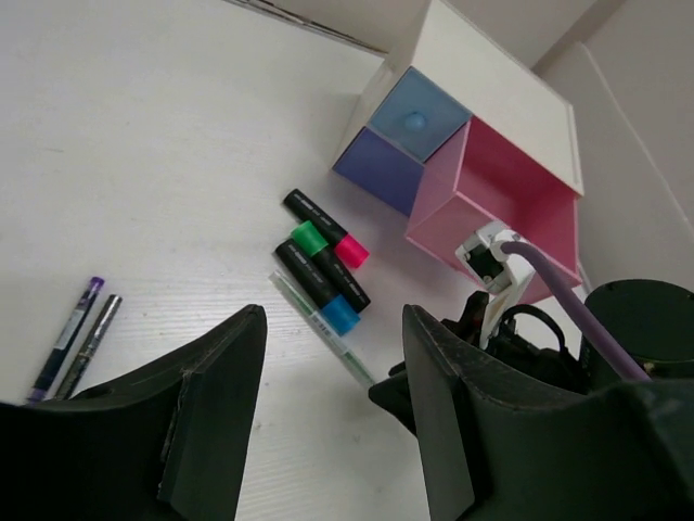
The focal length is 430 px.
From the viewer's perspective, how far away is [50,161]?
339mm

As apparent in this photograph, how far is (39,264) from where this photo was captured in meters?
0.304

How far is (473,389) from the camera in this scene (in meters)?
0.074

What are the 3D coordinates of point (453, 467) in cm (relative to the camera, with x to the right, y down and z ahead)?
(2.0, 3.8, 7.9)

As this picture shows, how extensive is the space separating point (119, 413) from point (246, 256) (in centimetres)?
34.4

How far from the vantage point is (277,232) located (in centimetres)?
42.2

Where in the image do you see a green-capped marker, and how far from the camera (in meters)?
(330, 266), 0.417 meters

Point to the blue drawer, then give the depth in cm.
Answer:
(415, 115), 41.0 cm

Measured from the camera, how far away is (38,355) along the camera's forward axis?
28.0 centimetres

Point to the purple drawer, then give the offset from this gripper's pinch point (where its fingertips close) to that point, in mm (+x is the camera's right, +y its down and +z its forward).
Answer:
(380,168), offset (40, -126, 327)

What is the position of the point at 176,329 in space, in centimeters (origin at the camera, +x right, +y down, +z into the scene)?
(-13.7, 4.9, 33.3)

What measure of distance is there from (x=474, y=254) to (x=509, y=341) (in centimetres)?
6.9

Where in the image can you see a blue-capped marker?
(316, 287)

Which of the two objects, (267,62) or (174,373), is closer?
(174,373)

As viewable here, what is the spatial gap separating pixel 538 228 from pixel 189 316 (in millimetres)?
372

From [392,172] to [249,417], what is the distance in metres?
0.389

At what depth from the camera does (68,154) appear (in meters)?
0.349

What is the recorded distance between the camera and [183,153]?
406 mm

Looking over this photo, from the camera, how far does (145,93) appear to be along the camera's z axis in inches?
16.28

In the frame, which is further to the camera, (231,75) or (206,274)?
(231,75)

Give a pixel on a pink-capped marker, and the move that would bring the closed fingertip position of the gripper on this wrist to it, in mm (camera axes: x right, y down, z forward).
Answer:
[325,229], offset (-19, -54, 289)

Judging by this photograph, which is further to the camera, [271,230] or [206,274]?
[271,230]
